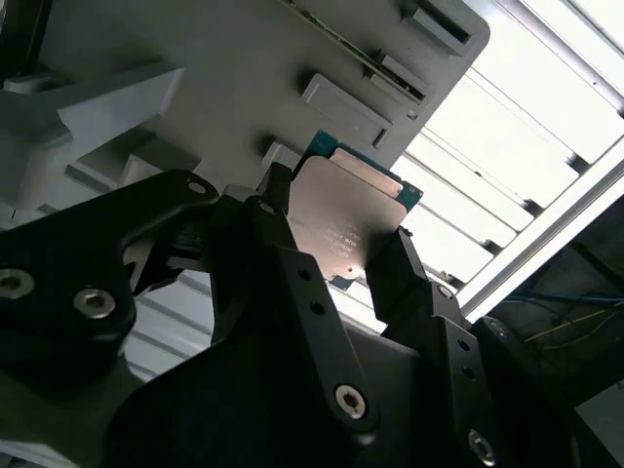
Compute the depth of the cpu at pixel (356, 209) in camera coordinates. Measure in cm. 13.8
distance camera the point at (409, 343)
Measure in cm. 10.2
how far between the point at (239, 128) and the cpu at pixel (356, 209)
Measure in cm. 13.5
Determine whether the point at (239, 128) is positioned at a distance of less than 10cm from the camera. Nope
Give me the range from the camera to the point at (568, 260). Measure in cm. 122.9
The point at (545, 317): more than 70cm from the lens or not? Yep
